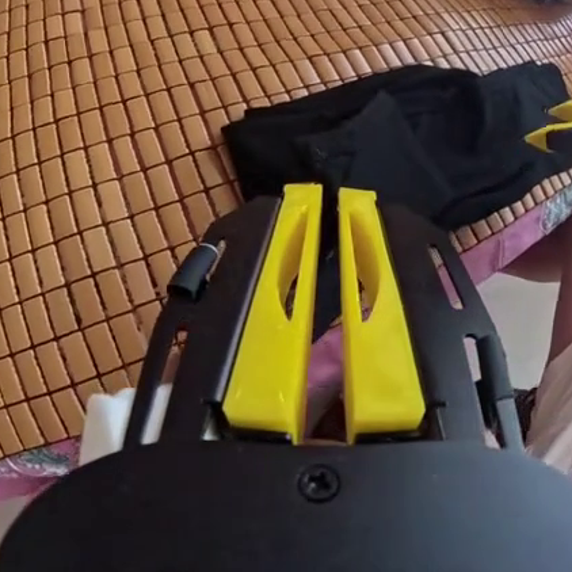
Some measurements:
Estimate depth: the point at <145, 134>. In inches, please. 16.5 inches.
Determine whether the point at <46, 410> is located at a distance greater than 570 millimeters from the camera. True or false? False.
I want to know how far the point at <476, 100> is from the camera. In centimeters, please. 48.1 centimeters.
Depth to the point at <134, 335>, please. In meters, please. 0.387 meters.
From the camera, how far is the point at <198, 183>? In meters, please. 0.423 meters.
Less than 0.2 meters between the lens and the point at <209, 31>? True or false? False.
